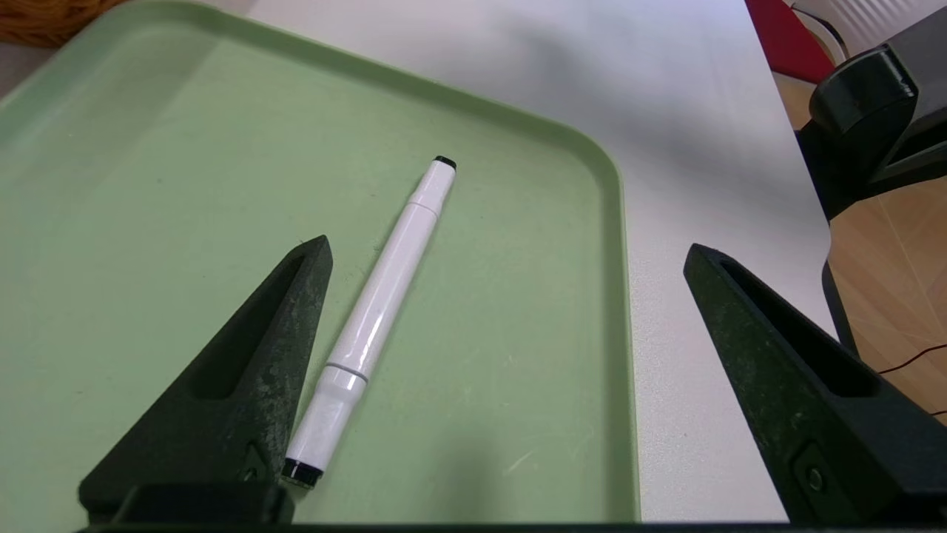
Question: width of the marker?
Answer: about 1.6 cm

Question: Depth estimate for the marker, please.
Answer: about 17.6 cm

